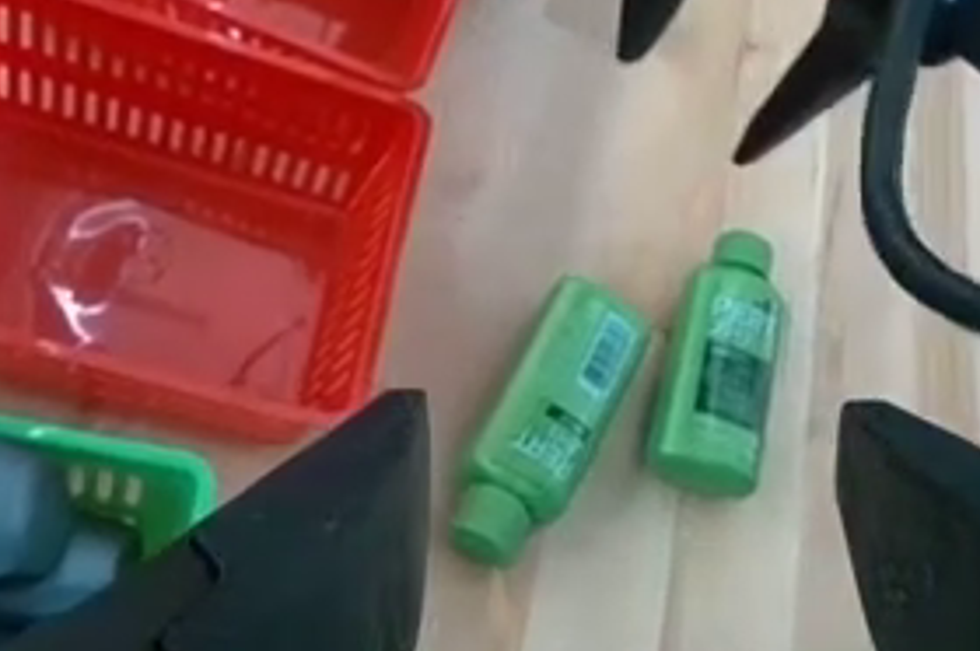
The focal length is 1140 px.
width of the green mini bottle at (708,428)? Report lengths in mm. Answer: 38 millimeters
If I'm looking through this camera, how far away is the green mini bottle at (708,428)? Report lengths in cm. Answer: 37.1 centimeters
